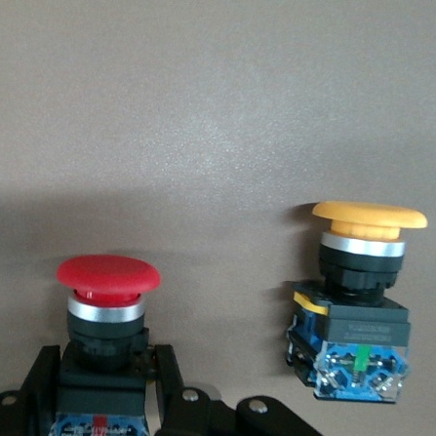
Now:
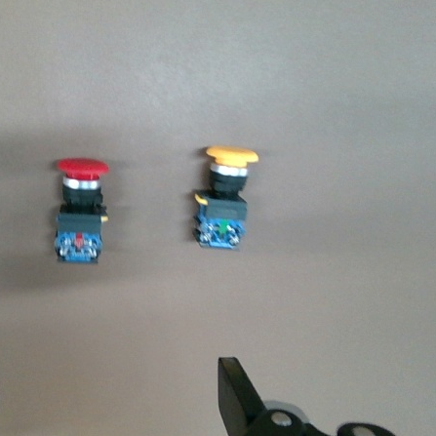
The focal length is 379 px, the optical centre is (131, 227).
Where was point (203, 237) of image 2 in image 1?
[321, 380]
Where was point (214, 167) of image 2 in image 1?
[334, 241]
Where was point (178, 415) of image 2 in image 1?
out of view
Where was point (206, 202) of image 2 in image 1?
[324, 310]
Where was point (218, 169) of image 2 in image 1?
[346, 245]
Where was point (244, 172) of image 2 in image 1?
[397, 248]
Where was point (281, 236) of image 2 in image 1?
out of view
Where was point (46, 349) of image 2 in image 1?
out of view
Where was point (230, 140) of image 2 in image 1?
[349, 191]
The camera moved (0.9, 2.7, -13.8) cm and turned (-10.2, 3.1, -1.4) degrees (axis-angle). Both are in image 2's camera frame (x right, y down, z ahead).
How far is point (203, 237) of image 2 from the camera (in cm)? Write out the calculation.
In image 1: (321, 380)
Lens distortion: small
With the camera's turn undone = (321, 380) rotated by (10.2, -3.1, 1.4) degrees = (284, 307)
Shift in x = 284 - 203 = 81 px
Pixels from centre = 284 - 131 = 153 px
Depth = (focal length * move right - pixels from centre * move ahead) / shift = (379 * 0.9 - 153 * (-13.8)) / 81 = (341.1 - (-2111.4)) / 81 = 2452.5 / 81 = 30.3 cm
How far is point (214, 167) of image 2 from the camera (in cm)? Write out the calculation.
In image 1: (334, 241)
Lens distortion: small
With the camera's turn undone = (334, 241) rotated by (10.2, -3.1, 1.4) degrees = (310, 178)
Shift in x = 310 - 214 = 96 px
Pixels from centre = 310 - 131 = 179 px
Depth = (focal length * move right - pixels from centre * move ahead) / shift = (379 * 0.9 - 179 * (-13.8)) / 96 = (341.1 - (-2470.2)) / 96 = 2811.3 / 96 = 29.3 cm
